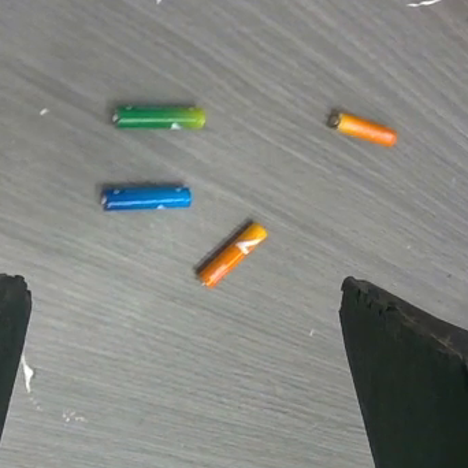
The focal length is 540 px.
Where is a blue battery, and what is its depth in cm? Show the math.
Pixel: (162, 196)
Endpoints: (101, 199), (190, 196)
Apparent span = sqrt((190 - 101)^2 + (199 - 196)^2) = 89 px
True span: about 4.3 cm
Depth = focal length * true span / apparent span = 540 * 4.3 / 89 = 26.1 cm
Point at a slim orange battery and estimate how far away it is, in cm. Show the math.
Pixel: (223, 263)
Endpoints: (202, 281), (262, 227)
Apparent span = sqrt((262 - 202)^2 + (281 - 227)^2) = 81 px
True span: about 4.3 cm
Depth = focal length * true span / apparent span = 540 * 4.3 / 81 = 28.7 cm
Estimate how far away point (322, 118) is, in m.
0.292
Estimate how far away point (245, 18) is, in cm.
26.0
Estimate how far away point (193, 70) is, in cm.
25.6
